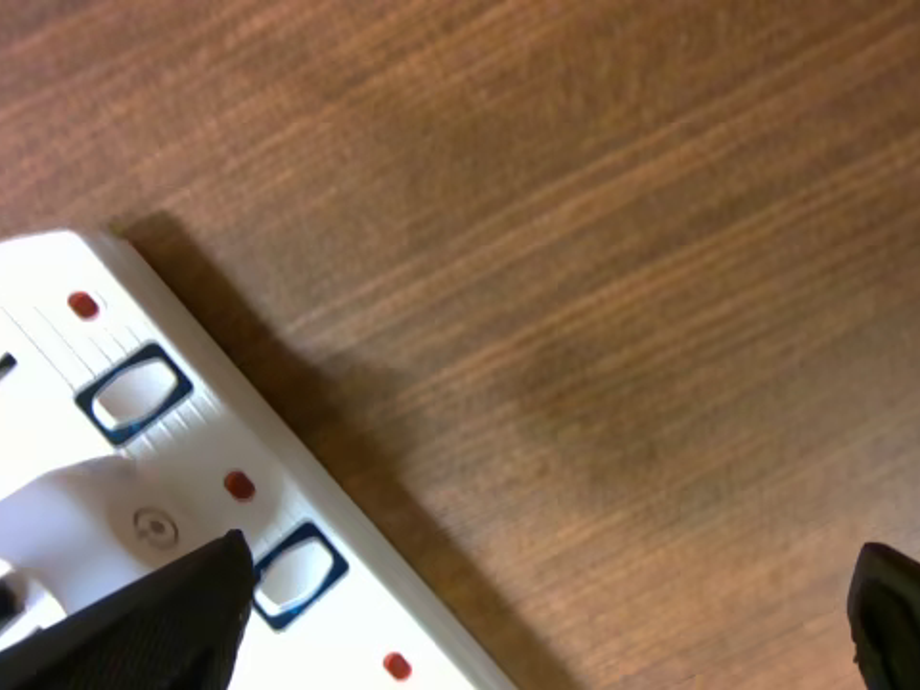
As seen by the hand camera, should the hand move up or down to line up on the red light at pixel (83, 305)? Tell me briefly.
Move the hand up.
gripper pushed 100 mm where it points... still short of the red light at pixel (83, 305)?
no
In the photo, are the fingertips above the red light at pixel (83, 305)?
No.
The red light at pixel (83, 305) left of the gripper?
yes
